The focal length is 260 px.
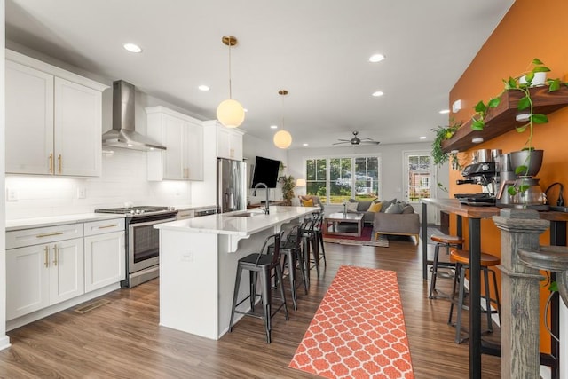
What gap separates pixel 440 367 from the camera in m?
1.80

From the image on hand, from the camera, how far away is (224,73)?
342 centimetres

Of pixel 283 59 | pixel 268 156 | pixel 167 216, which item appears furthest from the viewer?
pixel 268 156

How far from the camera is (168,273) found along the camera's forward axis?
7.77 feet

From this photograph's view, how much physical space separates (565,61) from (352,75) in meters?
2.21

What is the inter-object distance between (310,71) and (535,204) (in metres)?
2.73

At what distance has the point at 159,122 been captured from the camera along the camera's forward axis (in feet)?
13.7

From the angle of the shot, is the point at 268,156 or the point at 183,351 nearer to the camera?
the point at 183,351

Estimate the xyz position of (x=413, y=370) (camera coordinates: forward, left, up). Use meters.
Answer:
(1.77, -0.88, -1.23)

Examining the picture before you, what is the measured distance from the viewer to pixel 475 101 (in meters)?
2.91

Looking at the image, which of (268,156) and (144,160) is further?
(268,156)

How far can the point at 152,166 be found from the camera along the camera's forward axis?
13.8ft

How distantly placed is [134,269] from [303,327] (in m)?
2.34

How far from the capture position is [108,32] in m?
2.53

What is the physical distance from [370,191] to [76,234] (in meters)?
8.35

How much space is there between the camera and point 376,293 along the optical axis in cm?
303

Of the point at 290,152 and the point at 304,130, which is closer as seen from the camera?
the point at 304,130

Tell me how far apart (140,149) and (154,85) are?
3.22ft

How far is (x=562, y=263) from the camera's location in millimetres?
812

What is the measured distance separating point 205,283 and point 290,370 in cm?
94

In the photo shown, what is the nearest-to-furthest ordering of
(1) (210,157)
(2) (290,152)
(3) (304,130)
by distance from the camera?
(1) (210,157) → (3) (304,130) → (2) (290,152)

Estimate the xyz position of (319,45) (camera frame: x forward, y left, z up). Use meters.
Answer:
(2.78, -0.37, 1.54)

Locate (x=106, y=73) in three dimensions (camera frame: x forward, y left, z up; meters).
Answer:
(3.44, 2.34, 1.54)
